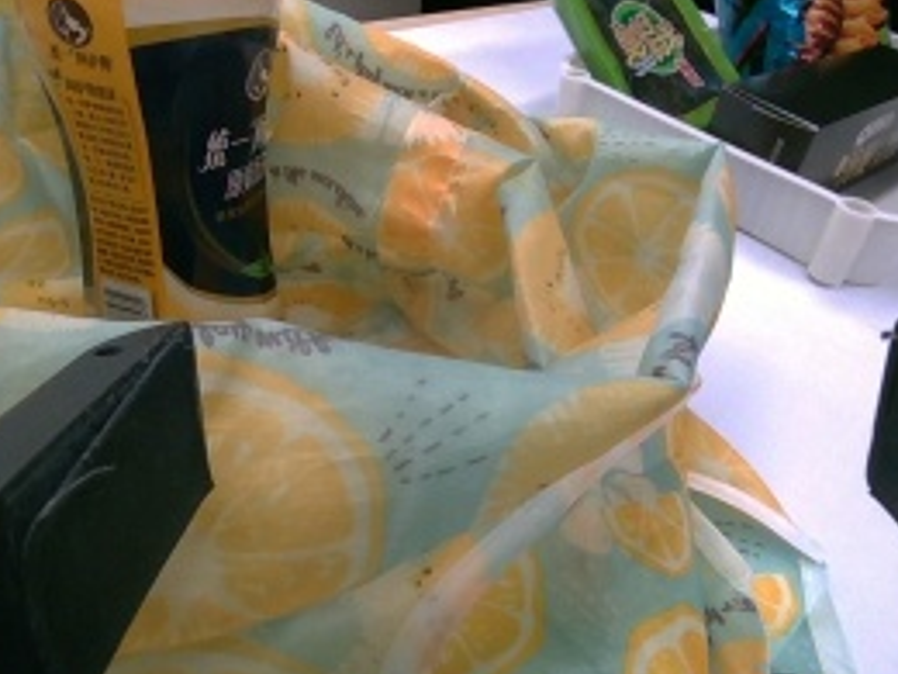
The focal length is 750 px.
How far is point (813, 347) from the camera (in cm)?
29.4
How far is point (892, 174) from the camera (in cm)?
43.2
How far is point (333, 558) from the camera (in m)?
0.104
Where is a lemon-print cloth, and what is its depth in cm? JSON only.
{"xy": [419, 461], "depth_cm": 11.0}
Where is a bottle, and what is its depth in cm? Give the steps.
Location: (160, 98)
Edges: (56, 103), (267, 103)
Size in the image = 267 - 56 = 211 px
Physical size ≈ 4.9 cm
Depth = focal length × physical size / size in the image = 750 × 4.9 / 211 = 17.4 cm
